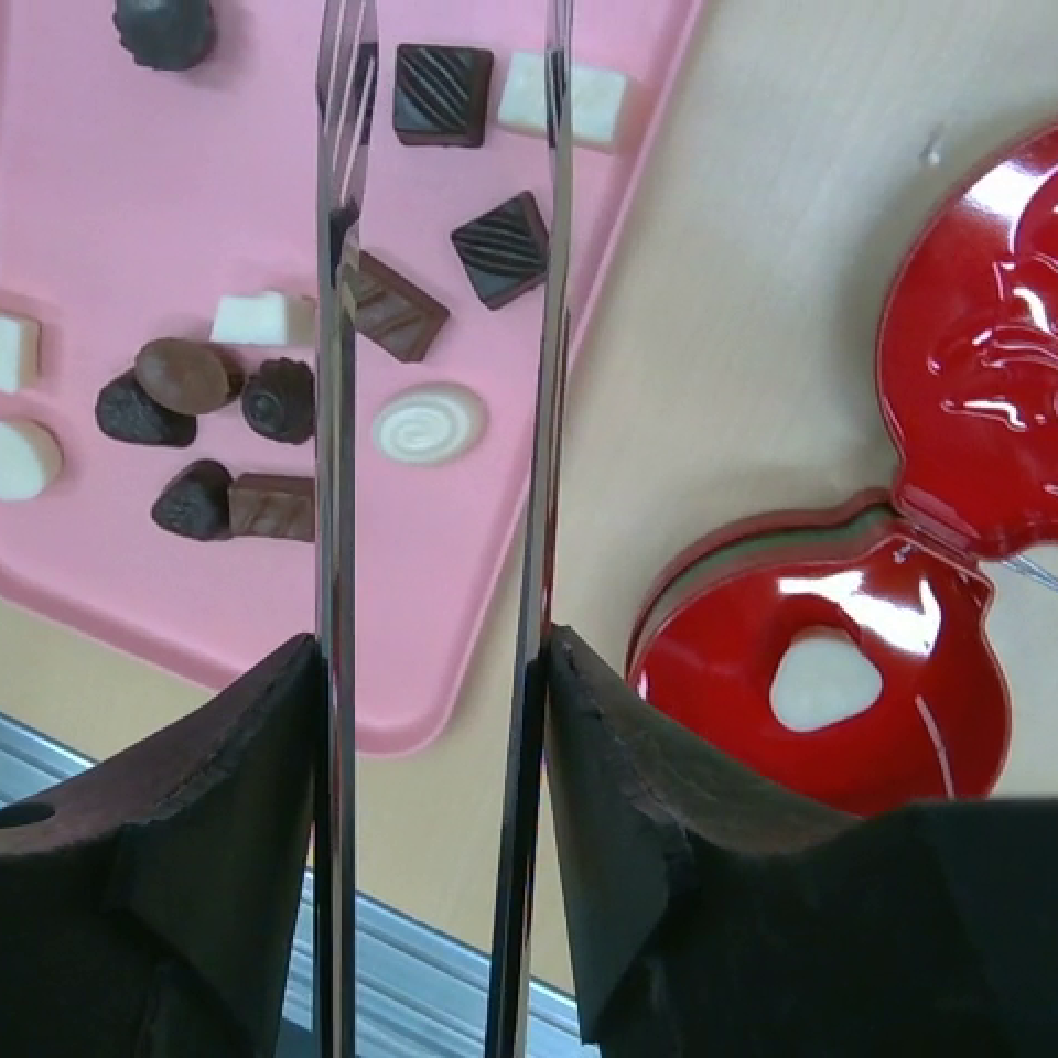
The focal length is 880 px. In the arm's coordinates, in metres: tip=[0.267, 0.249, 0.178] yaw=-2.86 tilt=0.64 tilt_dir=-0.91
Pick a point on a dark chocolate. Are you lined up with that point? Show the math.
Dark chocolate: pixel (192, 505)
Going straight down, the gripper lands at: (567, 469)
Error right in the image ≈ -0.127 m
Error up in the image ≈ -0.014 m
Image right, in the arm's axes = (cos(yaw), sin(yaw)) = (cos(-2.86), sin(-2.86)) = (-0.961, -0.278)
Image up, in the arm's axes = (-sin(yaw), cos(yaw)) = (0.278, -0.961)
Move = error right * image right + error up * image up = -0.127 * (-0.961, -0.278) + (-0.014) * (0.278, -0.961) = (0.118, 0.049) m
Target = tip + move = (0.267, 0.249) + (0.118, 0.049) = (0.385, 0.298) m
Distance to move = sqrt(0.118^2 + 0.049^2) = 0.128 m
Lined up (within 0.02 m)? 0.128 >= 0.02, so no
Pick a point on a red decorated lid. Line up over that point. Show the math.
Red decorated lid: pixel (1021, 347)
Going straight down, the gripper lands at: (567, 469)
Error right in the image ≈ 0.121 m
Error up in the image ≈ 0.043 m
Image right, in the arm's axes = (cos(yaw), sin(yaw)) = (cos(-2.86), sin(-2.86)) = (-0.961, -0.278)
Image up, in the arm's axes = (-sin(yaw), cos(yaw)) = (0.278, -0.961)
Move = error right * image right + error up * image up = 0.121 * (-0.961, -0.278) + 0.043 * (0.278, -0.961) = (-0.104, -0.075) m
Target = tip + move = (0.267, 0.249) + (-0.104, -0.075) = (0.163, 0.174) m
Distance to move = sqrt((-0.104)^2 + (-0.075)^2) = 0.128 m
Already lined up (within 0.02 m)? 0.128 >= 0.02, so no
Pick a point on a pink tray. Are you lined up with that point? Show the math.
Pink tray: pixel (131, 197)
Going straight down, the gripper lands at: (567, 469)
Error right in the image ≈ -0.145 m
Error up in the image ≈ 0.088 m
Image right, in the arm's axes = (cos(yaw), sin(yaw)) = (cos(-2.86), sin(-2.86)) = (-0.961, -0.278)
Image up, in the arm's axes = (-sin(yaw), cos(yaw)) = (0.278, -0.961)
Move = error right * image right + error up * image up = -0.145 * (-0.961, -0.278) + 0.088 * (0.278, -0.961) = (0.164, -0.044) m
Target = tip + move = (0.267, 0.249) + (0.164, -0.044) = (0.431, 0.205) m
Distance to move = sqrt(0.164^2 + (-0.044)^2) = 0.170 m
Lined up (within 0.02 m)? 0.170 >= 0.02, so no
